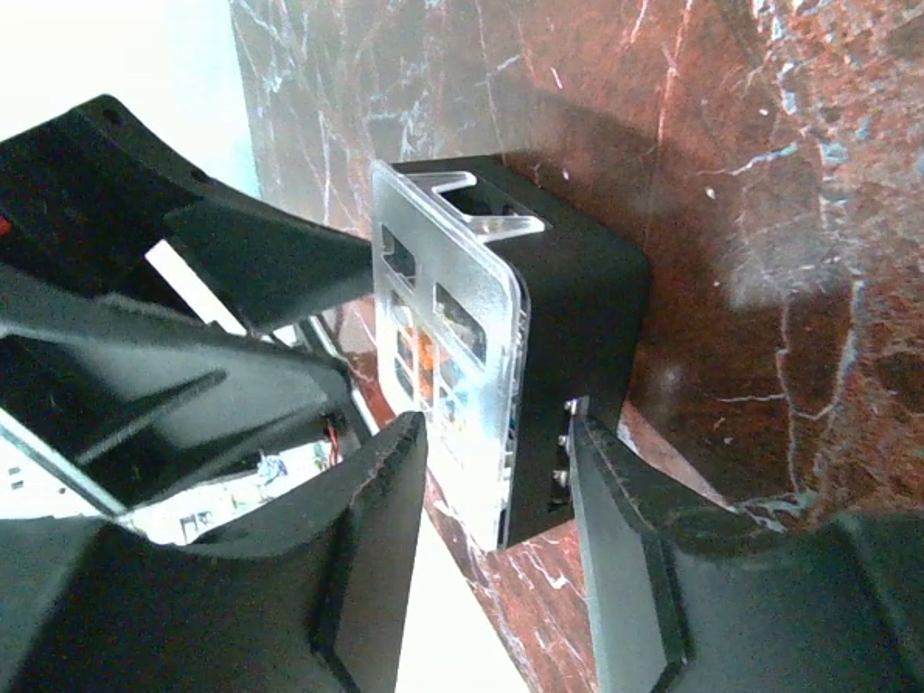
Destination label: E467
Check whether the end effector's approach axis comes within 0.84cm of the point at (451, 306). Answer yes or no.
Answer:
no
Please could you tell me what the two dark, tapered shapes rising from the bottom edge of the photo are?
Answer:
They appear to be the fingers of the gripper.
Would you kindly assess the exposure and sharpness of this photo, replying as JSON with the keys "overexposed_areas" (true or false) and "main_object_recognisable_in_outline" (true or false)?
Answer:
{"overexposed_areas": true, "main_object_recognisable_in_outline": true}
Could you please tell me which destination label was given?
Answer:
E467
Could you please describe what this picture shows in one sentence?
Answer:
Dark gripper fingers are near a black box-shaped object with a clear plastic front, which rests on a reddish-brown, marble-patterned surface with pale veins.
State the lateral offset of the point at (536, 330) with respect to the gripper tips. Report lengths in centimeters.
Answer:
right by 1.3cm
